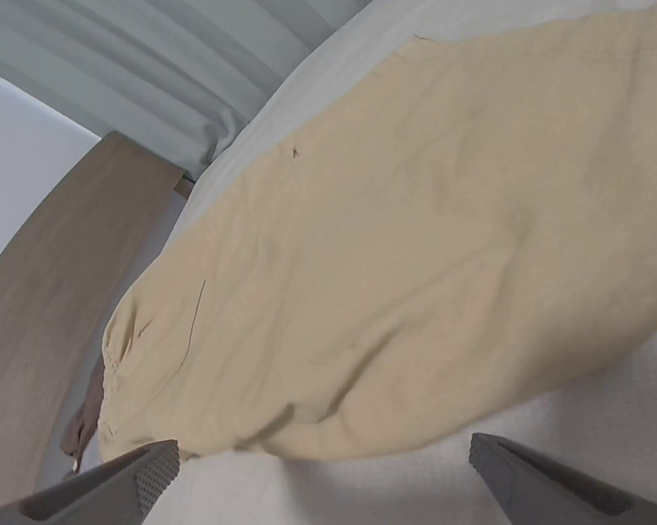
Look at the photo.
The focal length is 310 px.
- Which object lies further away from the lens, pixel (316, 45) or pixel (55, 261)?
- Pixel (316, 45)
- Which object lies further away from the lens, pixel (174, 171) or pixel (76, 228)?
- Pixel (174, 171)
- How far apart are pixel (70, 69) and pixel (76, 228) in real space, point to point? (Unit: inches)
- 26.4 in
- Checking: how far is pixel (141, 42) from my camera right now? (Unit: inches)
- 35.9 in
